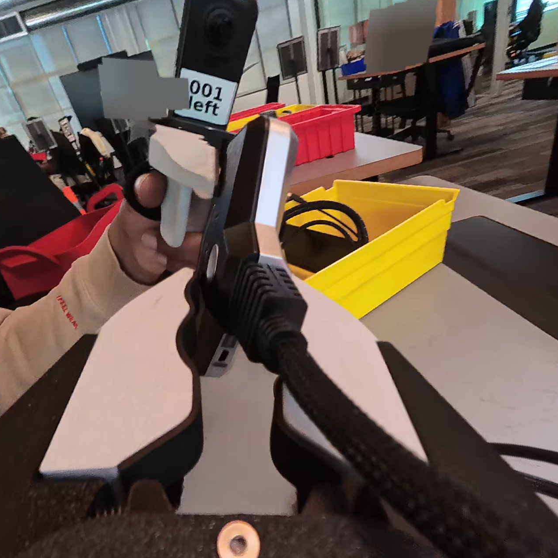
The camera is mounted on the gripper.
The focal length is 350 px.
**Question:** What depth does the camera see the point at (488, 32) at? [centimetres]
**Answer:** 512.0 cm

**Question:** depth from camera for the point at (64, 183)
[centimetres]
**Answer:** 389.3 cm

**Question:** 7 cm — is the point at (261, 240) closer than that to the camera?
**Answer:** no

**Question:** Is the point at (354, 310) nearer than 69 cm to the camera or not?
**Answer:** yes

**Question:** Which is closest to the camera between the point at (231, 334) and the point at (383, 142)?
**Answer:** the point at (231, 334)

